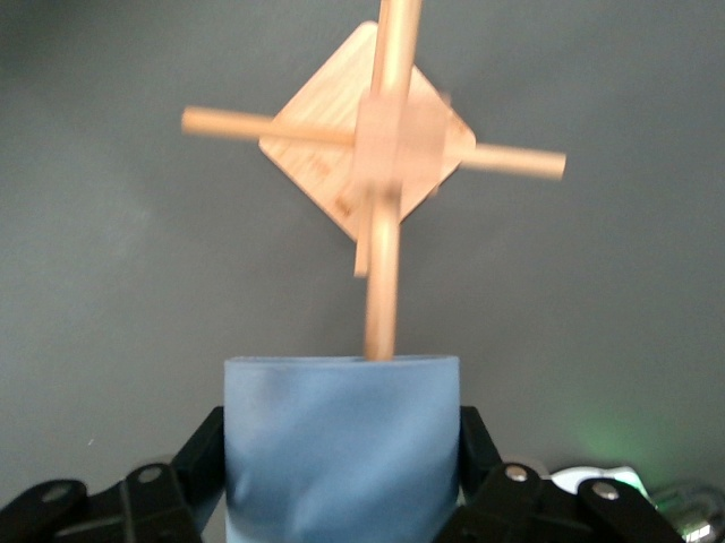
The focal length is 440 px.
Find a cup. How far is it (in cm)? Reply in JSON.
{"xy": [340, 447], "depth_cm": 11.4}
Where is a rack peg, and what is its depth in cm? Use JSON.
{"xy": [382, 284], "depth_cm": 13.5}
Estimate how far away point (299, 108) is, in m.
0.422
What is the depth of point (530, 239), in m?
0.476
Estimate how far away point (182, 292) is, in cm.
48.1
